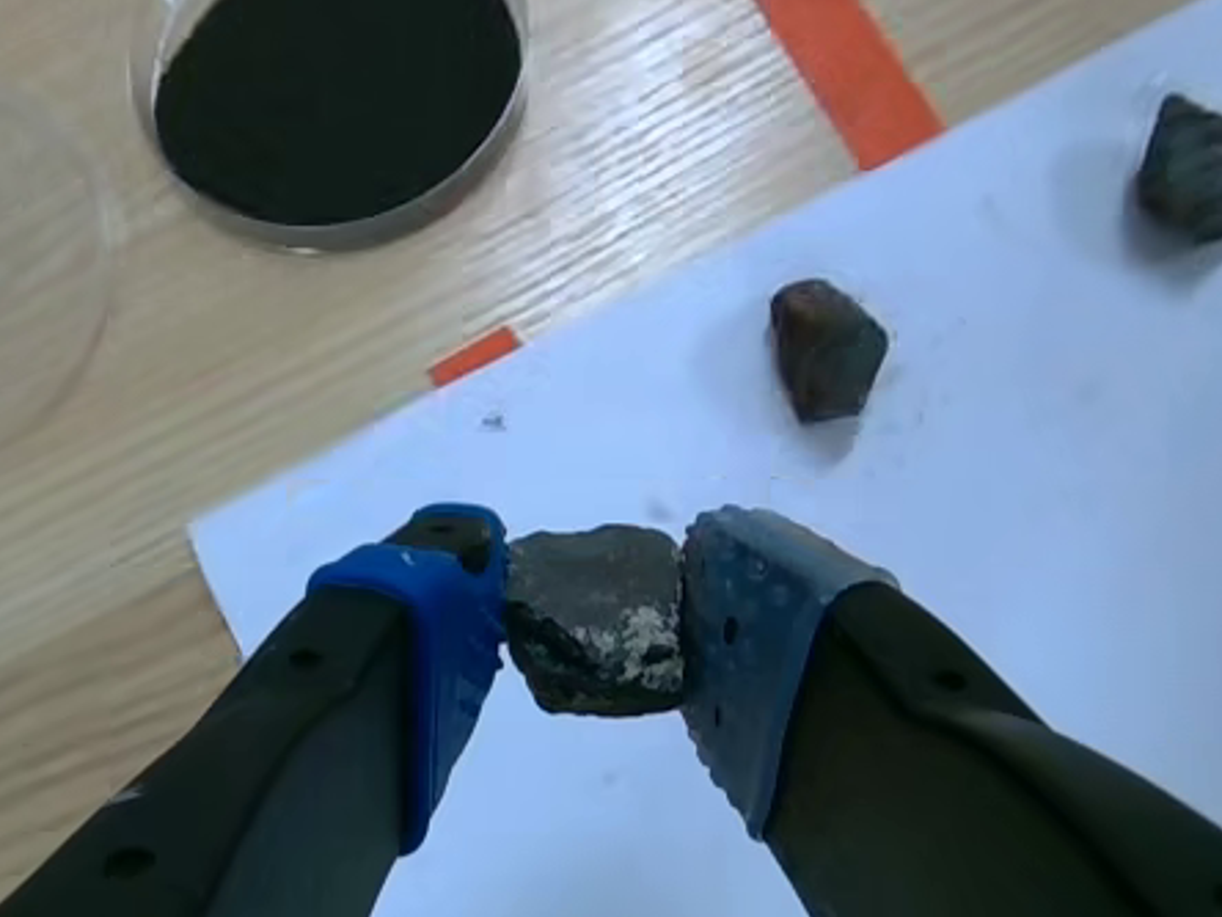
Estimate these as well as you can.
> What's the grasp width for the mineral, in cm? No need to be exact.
To grasp the mineral, the gripper must open about 2 centimeters.
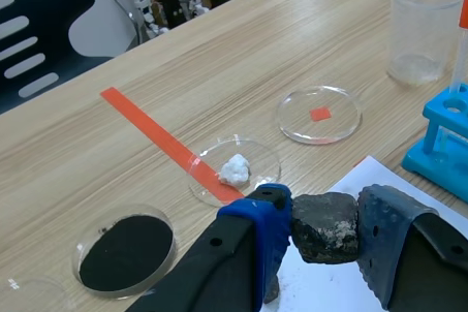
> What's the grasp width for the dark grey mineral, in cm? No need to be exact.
To grasp the dark grey mineral, the gripper must open about 2 centimeters.
